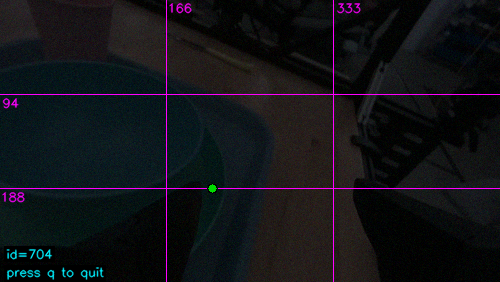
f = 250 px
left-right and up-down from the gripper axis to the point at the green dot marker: Left 47 millimetres; down 64 millimetres.
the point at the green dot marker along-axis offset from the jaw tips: 110 millimetres.
